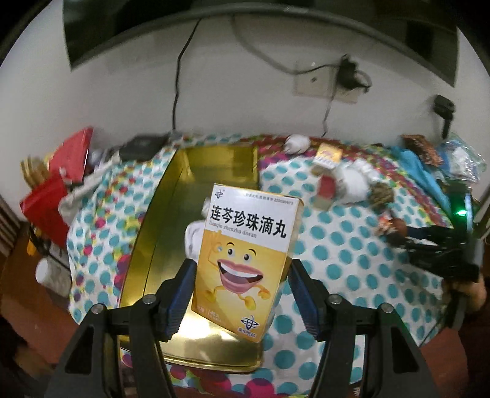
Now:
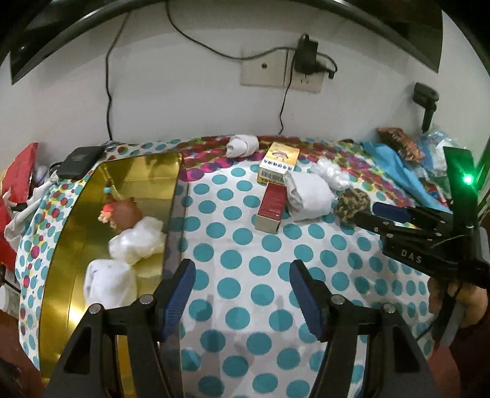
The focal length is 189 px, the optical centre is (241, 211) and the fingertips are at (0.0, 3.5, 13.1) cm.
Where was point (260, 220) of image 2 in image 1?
[316, 201]
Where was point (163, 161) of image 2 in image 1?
[239, 152]
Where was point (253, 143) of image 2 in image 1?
[306, 143]
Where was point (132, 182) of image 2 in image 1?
[210, 167]
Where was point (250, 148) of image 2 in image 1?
[304, 147]
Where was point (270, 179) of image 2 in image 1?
[322, 172]
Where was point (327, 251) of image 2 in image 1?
[363, 227]
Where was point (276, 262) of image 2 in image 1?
[328, 232]
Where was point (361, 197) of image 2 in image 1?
[388, 189]
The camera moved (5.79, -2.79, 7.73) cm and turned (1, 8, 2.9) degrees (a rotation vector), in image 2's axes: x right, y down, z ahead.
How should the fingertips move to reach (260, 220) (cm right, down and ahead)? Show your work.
Match in image 1: (316, 201)
Lens distortion: too large to triangulate
Depth by eye ≈ 21.8 cm
Right of the camera = (x - centre x) × depth / focal length = (260 - 241) × 21.8 / 189 = 2.2 cm
Down from the camera = (y - centre y) × depth / focal length = (220 - 211) × 21.8 / 189 = 1.0 cm
From the fingertips = (right, down, depth) - fingertips = (2.2, 1.0, 21.8) - (0.0, 3.5, 13.1) = (2.2, -2.5, 8.7) cm
Is that point where the fingertips would close? no
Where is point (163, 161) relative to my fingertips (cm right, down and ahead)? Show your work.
Match in image 1: (239, 152)
Lens distortion: too large to triangulate
Depth by eye ≈ 25.5 cm
Right of the camera ≈ -11.7 cm
Down from the camera ≈ -7.3 cm
From the fingertips = (right, down, depth) - fingertips = (-11.7, -7.3, 25.5) - (0.0, 3.5, 13.1) = (-11.7, -10.8, 12.4) cm
Is that point where the fingertips would close? no
